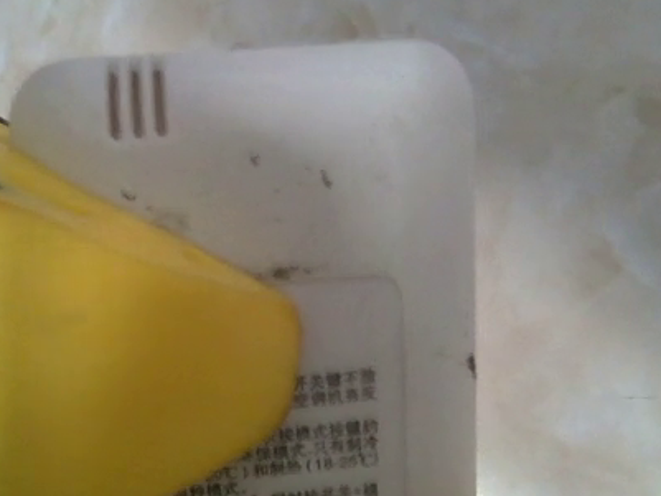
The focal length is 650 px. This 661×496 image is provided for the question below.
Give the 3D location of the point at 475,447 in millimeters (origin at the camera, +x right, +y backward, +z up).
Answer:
(19, -84, -26)

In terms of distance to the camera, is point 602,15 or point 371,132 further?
point 602,15

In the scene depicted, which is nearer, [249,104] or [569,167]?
[249,104]

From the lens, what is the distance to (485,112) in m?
0.186

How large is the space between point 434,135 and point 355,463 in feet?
0.131

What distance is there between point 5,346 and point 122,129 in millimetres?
30

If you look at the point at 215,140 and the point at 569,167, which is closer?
the point at 215,140

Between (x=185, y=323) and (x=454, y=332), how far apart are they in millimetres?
34

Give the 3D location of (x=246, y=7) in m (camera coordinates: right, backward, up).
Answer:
(-0.031, -0.239, 0.086)

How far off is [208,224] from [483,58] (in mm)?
137

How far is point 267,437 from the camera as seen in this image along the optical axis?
74mm

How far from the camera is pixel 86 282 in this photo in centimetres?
5.5

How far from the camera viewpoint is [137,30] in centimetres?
27.1

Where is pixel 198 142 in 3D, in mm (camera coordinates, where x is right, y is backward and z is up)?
(-15, -73, 12)

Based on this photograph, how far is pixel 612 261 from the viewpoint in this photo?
164 mm

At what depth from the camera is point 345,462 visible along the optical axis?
3.06 inches

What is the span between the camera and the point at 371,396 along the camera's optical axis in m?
0.078

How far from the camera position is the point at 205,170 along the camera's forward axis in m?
0.074

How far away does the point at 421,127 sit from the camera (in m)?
0.077

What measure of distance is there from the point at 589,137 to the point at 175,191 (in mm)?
129

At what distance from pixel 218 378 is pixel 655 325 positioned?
0.126 metres
